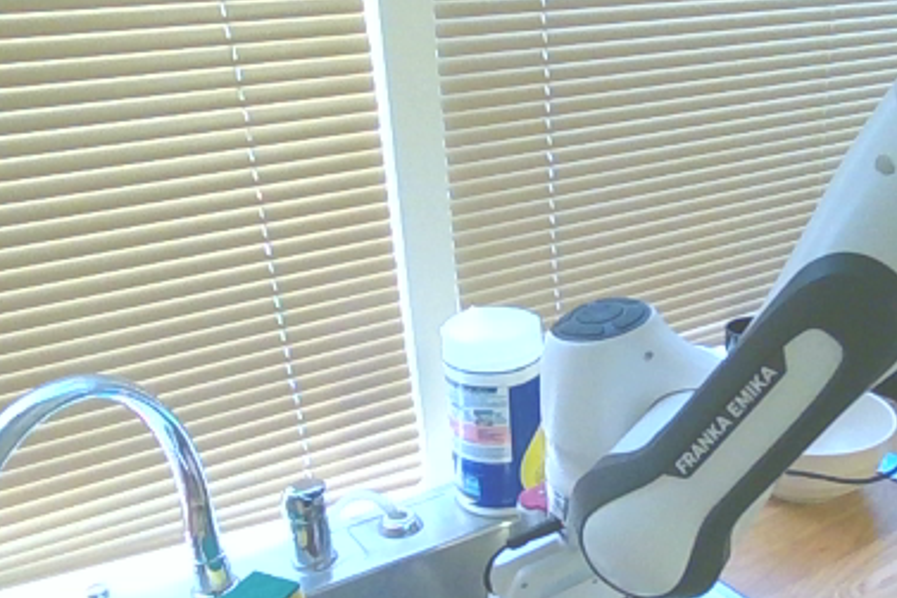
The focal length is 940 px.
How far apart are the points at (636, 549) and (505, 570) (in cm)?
18.0
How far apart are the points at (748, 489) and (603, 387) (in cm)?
14.8
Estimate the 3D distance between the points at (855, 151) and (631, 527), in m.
0.233
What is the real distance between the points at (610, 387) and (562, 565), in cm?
15.9
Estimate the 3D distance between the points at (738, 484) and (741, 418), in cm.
3.9
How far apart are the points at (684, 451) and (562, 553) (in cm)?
22.0
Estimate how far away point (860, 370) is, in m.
0.449
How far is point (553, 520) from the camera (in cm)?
70.6
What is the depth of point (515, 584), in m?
0.689
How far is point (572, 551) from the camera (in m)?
0.704
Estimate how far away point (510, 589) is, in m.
0.692
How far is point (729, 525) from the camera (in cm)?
51.8
